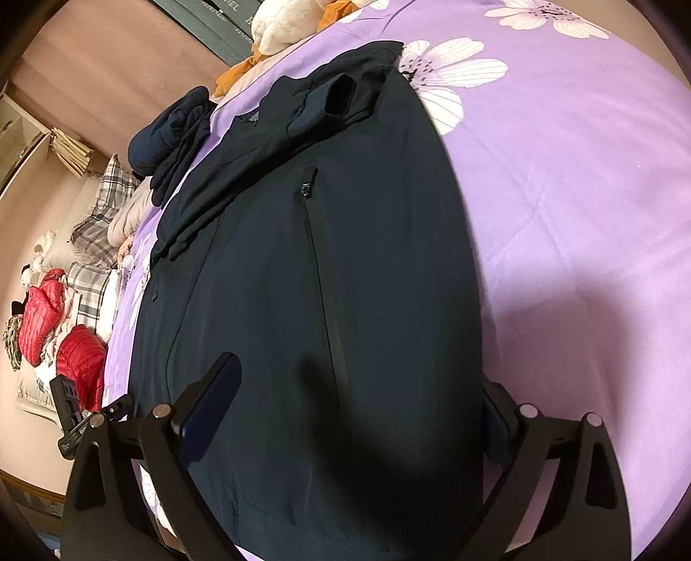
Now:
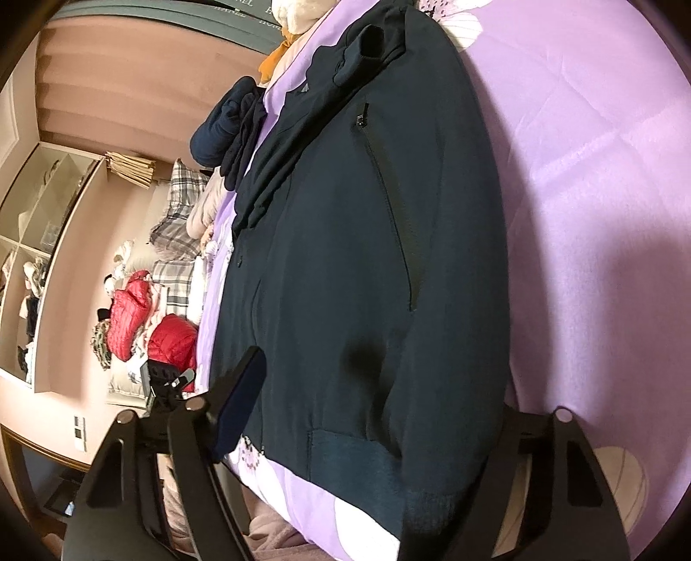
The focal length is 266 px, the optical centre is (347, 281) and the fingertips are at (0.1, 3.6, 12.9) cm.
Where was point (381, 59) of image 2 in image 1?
[344, 119]
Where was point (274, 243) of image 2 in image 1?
[195, 291]
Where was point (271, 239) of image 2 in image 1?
[192, 285]
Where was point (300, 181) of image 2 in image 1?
[231, 233]
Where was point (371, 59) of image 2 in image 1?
[333, 117]
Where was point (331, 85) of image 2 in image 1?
[283, 134]
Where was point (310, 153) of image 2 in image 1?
[245, 202]
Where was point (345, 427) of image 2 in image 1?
[272, 509]
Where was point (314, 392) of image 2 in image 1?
[237, 472]
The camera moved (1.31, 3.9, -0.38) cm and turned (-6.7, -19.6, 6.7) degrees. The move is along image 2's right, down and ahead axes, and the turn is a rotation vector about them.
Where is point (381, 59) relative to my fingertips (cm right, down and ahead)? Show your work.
In image 1: (344, 119)
Lens distortion: too large to triangulate
Depth by eye ≈ 18.9 cm
Right of the camera ≈ 3.4 cm
Down from the camera ≈ -21.5 cm
From the fingertips = (right, down, depth) − fingertips = (3.4, -21.5, 18.9) − (0.1, 3.6, 12.9) = (3.3, -25.1, 6.0) cm
Would closing now pinch that exact spot? no
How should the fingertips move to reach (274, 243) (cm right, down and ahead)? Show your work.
In image 1: (195, 291)
Lens distortion: too large to triangulate
Depth by eye ≈ 26.8 cm
Right of the camera ≈ -7.6 cm
Down from the camera ≈ -4.0 cm
From the fingertips = (right, down, depth) − fingertips = (-7.6, -4.0, 26.8) − (0.1, 3.6, 12.9) = (-7.7, -7.6, 13.9) cm
Would closing now pinch that exact spot? no
